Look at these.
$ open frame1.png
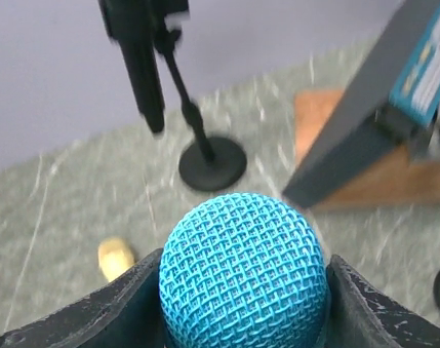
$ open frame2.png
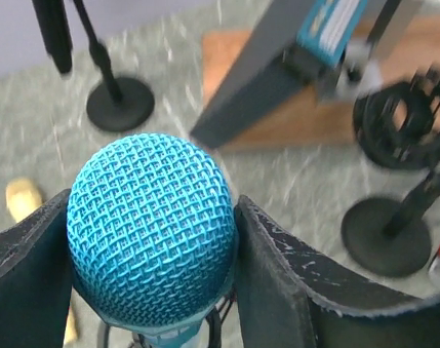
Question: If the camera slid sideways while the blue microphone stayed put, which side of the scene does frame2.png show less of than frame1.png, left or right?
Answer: left

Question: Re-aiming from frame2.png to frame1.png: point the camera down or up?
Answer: up

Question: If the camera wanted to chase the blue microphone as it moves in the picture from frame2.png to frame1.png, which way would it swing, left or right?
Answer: right

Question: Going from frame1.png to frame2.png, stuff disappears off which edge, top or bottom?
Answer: top

